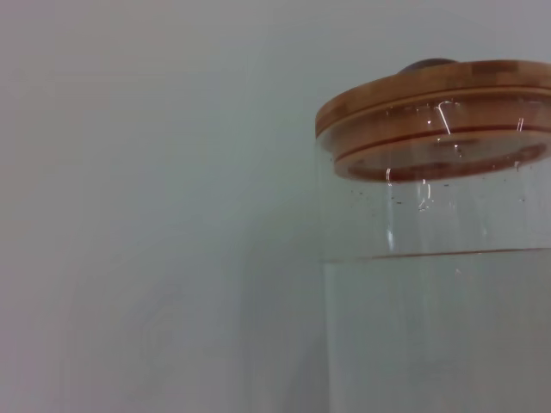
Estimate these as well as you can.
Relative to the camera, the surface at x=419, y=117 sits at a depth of 25.4 centimetres.
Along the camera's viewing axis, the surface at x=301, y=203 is 40.3 centimetres out.
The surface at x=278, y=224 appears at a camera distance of 39.8 centimetres.
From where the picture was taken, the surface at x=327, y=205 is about 39.4 centimetres away.
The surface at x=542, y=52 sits 45.0 centimetres from the camera.
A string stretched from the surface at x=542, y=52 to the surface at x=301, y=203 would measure 24.9 centimetres.
